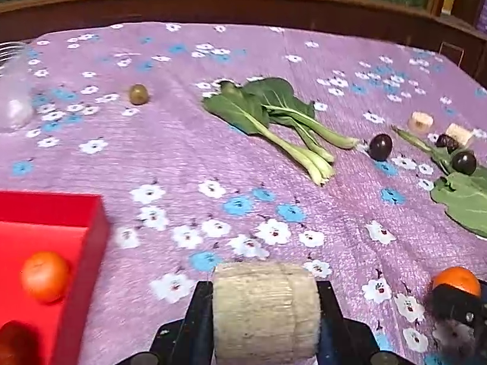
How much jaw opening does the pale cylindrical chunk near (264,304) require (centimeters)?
3.0 centimeters
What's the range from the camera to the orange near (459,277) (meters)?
0.210 meters
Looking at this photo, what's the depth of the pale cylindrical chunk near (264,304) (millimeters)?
98 millimeters
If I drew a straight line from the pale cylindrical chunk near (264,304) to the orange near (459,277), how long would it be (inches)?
6.7 inches
